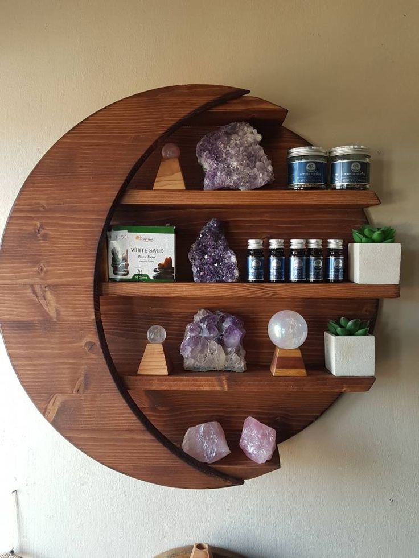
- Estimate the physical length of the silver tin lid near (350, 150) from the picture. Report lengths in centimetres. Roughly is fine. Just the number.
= 5
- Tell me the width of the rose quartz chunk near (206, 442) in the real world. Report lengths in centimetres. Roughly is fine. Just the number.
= 7
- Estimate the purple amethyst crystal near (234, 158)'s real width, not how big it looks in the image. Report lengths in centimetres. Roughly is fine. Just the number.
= 10
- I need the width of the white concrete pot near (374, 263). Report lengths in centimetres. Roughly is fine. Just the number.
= 7
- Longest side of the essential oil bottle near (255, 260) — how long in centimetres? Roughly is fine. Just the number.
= 6
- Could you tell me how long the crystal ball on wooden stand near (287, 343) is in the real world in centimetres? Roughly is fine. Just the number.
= 9
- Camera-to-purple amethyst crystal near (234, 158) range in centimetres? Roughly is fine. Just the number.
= 82
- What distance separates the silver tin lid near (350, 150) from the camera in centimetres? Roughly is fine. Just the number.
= 80
